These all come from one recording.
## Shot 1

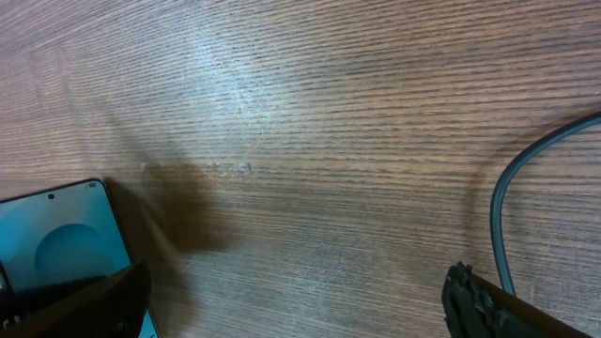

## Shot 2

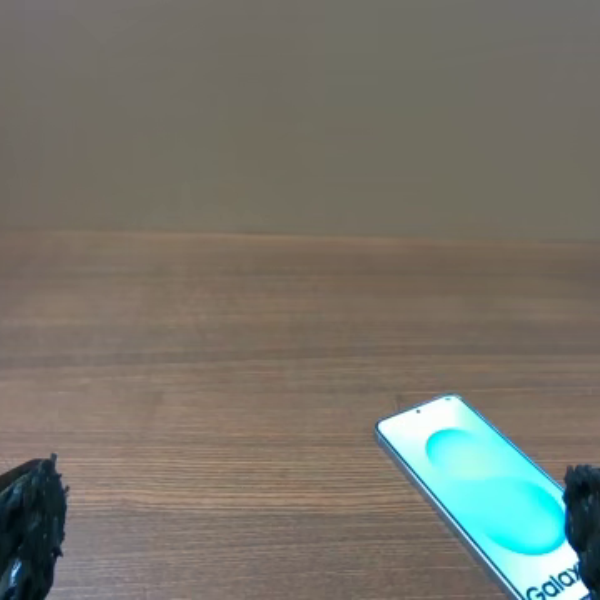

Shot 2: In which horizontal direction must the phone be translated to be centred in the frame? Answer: Left
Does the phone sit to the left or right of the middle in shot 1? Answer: Left
